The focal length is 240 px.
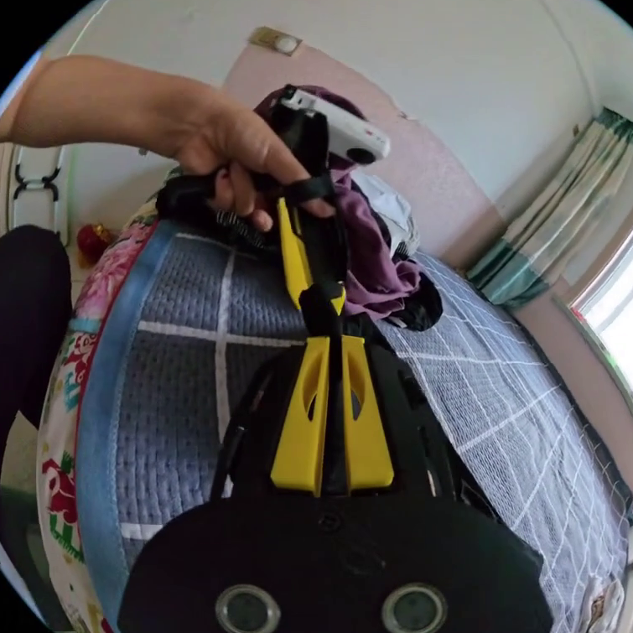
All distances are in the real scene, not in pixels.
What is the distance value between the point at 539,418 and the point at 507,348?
398 millimetres

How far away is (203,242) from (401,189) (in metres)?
1.112

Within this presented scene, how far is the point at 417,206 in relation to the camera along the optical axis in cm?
119.1

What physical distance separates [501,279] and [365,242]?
4.957ft

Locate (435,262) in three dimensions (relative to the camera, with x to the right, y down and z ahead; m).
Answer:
(0.683, -0.325, 1.251)

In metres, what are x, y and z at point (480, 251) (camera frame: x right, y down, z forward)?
(1.257, -0.537, 1.533)

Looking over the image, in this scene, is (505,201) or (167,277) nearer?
(167,277)

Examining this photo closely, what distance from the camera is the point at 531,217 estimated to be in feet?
3.844

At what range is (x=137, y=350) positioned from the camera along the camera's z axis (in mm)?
198

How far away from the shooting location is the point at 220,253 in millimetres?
361

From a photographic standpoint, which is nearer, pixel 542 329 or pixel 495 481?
pixel 495 481

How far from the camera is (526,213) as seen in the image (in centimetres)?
120.3

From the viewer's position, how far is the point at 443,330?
581mm

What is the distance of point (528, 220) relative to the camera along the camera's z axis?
3.897 feet

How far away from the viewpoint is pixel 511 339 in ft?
3.344

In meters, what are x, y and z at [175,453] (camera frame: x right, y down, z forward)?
(-0.119, 0.108, 0.155)

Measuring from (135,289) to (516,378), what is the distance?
1071 millimetres

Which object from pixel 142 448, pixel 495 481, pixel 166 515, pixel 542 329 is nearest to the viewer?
pixel 166 515

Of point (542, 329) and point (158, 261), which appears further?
point (542, 329)

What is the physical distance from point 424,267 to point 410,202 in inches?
17.48

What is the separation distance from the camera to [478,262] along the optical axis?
147.1 cm

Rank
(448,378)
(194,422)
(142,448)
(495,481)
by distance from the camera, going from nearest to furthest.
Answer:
(142,448)
(194,422)
(495,481)
(448,378)

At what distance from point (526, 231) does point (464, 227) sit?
1.605ft
